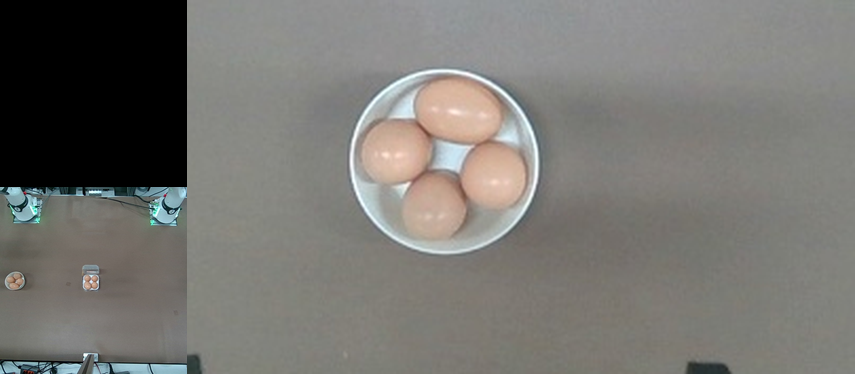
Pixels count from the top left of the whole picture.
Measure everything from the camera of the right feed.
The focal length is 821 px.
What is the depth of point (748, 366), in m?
0.575
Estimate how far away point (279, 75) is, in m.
0.557
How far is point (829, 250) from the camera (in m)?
0.563
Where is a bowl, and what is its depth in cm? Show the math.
Pixel: (504, 218)
Endpoints: (349, 161), (538, 161)
Apparent size = 538 - 349 = 189 px
Physical size ~ 12.2 cm
Depth = focal length * physical size / apparent size = 821 * 12.2 / 189 = 53.0 cm
